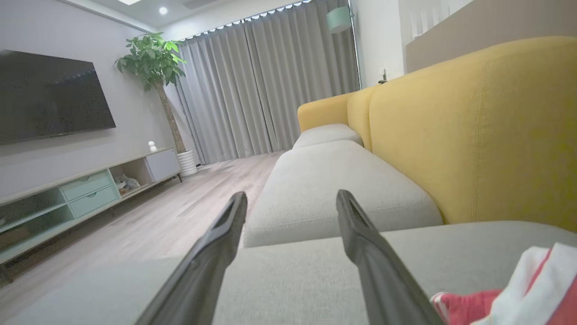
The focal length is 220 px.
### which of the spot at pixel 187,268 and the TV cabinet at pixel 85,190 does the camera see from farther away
The TV cabinet at pixel 85,190 is the more distant one.

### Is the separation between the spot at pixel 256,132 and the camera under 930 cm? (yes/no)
yes

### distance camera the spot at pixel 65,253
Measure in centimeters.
Around 155.7 cm.

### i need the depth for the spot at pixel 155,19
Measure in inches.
About 121.4 in.

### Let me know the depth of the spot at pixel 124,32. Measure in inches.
Roughly 109.8 in.

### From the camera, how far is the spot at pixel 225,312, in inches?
It's about 12.0 in away.

